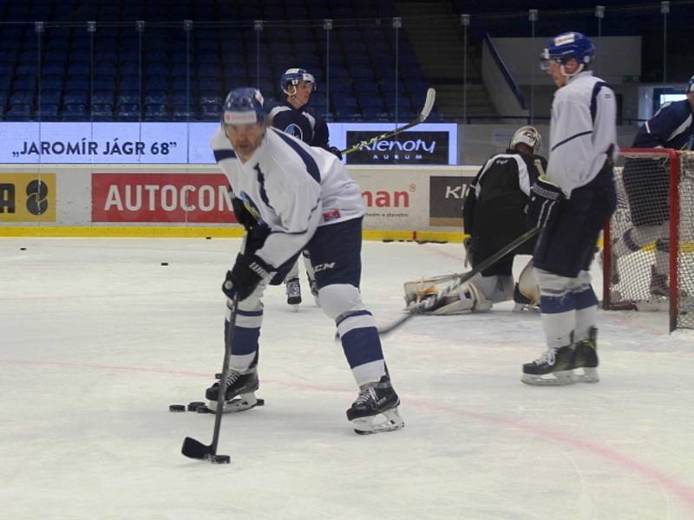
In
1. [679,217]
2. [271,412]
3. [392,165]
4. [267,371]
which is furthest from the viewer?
[392,165]

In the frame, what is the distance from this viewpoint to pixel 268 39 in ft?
71.5

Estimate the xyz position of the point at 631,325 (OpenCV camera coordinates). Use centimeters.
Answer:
(126, 29, 1038)

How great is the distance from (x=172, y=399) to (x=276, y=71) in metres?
14.9

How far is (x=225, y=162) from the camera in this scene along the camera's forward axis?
6071 mm

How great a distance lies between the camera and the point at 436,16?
23.9 m

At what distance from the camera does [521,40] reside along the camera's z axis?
22386 mm

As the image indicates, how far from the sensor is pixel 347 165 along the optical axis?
66.6 feet

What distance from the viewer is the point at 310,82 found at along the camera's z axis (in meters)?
11.1

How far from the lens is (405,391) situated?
7302mm

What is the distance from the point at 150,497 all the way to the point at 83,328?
5.32 m

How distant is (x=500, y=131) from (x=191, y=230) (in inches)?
111

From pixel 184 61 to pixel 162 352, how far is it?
12572 mm

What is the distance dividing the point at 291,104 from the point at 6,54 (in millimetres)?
10628

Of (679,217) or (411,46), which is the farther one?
(411,46)

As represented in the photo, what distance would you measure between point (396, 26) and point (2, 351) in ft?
44.6

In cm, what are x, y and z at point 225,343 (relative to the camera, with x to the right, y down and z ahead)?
(-32, 22, 621)

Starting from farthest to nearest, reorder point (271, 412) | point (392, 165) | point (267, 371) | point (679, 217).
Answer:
point (392, 165) → point (679, 217) → point (267, 371) → point (271, 412)

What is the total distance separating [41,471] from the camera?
17.1 feet

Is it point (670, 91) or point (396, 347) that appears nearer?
point (396, 347)

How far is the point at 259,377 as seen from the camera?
779 centimetres

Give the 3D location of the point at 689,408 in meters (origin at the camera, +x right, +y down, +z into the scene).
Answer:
(0.99, 0.43, 6.77)

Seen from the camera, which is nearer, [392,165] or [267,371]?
[267,371]
